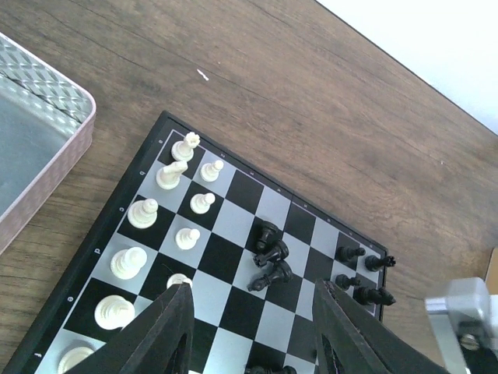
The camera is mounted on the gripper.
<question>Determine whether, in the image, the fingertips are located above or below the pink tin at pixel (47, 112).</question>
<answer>Below.</answer>
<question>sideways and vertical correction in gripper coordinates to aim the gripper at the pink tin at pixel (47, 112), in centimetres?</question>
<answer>15.1 centimetres left, 2.9 centimetres up.</answer>
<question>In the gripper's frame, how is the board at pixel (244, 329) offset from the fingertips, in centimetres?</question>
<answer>0.6 centimetres left, 12.4 centimetres down, 9.5 centimetres forward.</answer>
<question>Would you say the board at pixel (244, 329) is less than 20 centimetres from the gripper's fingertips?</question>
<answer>Yes.</answer>
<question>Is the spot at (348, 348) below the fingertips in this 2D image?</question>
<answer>Yes.</answer>
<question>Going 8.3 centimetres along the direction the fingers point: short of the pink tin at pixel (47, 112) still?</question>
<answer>Yes.</answer>
